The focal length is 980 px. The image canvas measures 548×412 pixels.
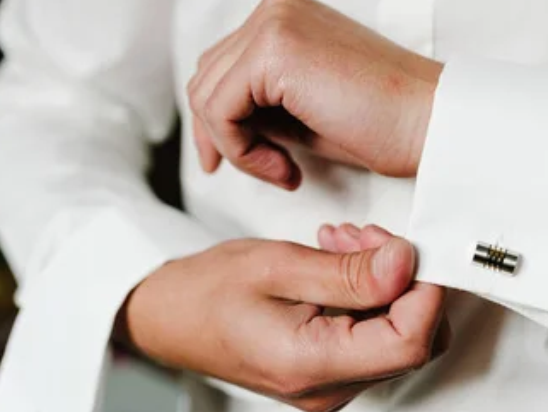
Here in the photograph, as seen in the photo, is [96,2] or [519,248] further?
[96,2]

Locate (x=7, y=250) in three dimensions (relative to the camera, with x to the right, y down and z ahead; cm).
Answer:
(-22, 4, 85)

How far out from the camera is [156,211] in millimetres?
742

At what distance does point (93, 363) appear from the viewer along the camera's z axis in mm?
717

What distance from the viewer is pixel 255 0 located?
73 cm

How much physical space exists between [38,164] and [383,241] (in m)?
0.39

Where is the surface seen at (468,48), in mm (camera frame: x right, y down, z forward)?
(126, -102, 637)

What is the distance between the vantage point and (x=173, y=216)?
0.73 metres

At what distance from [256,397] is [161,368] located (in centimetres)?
205

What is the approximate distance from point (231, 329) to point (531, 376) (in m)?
0.20

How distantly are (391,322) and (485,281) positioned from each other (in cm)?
6

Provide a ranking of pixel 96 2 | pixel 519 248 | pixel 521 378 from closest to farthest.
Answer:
pixel 519 248 → pixel 521 378 → pixel 96 2

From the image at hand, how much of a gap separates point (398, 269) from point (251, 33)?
0.57 feet

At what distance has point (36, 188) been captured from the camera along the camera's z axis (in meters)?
0.81

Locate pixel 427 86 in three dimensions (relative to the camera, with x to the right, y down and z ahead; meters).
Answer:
(0.08, -0.06, 0.53)

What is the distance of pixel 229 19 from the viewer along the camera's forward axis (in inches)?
29.8

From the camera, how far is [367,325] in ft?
1.67

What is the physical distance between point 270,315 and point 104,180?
30 centimetres

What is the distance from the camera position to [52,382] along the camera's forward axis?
75cm

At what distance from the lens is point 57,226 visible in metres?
0.76

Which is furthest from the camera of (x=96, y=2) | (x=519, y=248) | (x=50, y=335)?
(x=96, y=2)

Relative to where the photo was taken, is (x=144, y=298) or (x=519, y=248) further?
(x=144, y=298)

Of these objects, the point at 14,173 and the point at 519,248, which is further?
the point at 14,173
